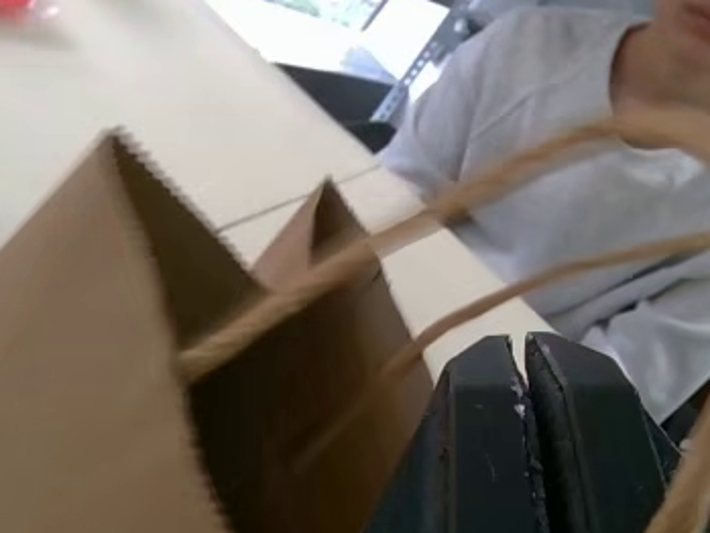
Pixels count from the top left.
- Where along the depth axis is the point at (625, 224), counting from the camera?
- Maybe 31.4 in.
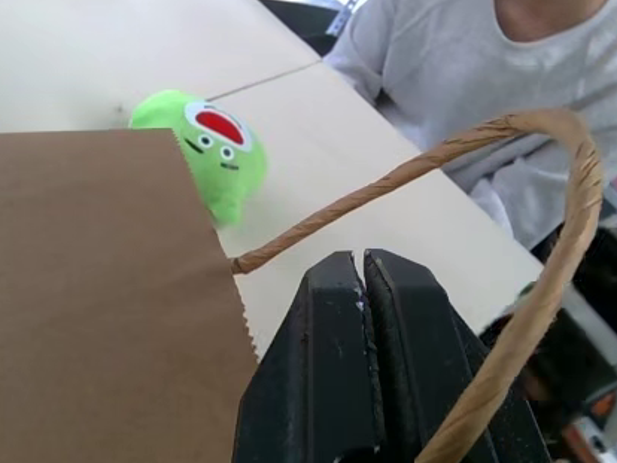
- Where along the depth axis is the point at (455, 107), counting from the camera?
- Maybe 33.2 in.
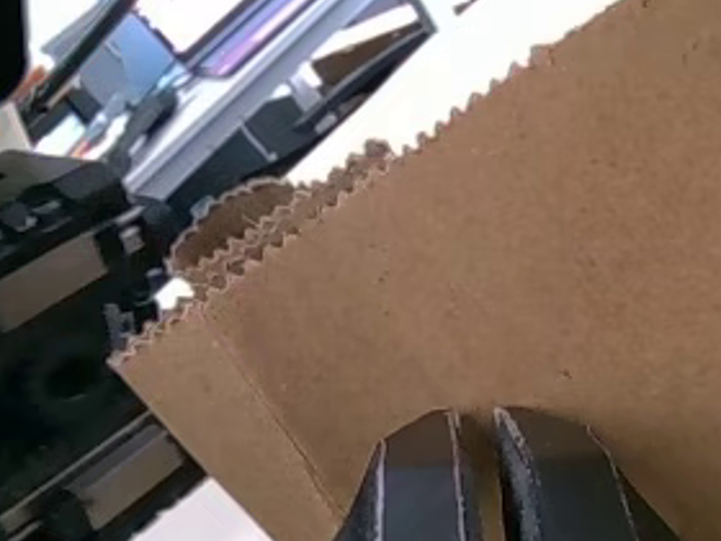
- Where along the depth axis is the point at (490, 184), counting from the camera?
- Maybe 3.8 in.
